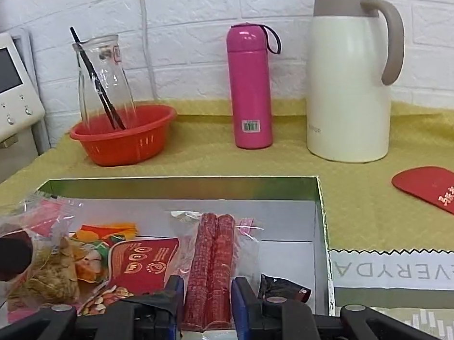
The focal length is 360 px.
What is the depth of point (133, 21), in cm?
61.4
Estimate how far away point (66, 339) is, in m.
0.076
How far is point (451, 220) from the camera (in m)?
0.326
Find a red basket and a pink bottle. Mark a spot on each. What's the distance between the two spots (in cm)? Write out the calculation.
Red basket: at (131, 146), depth ≈ 54.5 cm
Pink bottle: at (246, 39), depth ≈ 50.8 cm
Gap across the image ≈ 23.8 cm
Depth gap = 54.5 − 50.8 = 3.7 cm
Straight-line distance = √(gap across the image² + depth gap²) = √(23.8² + 3.7²) = 24.1 cm
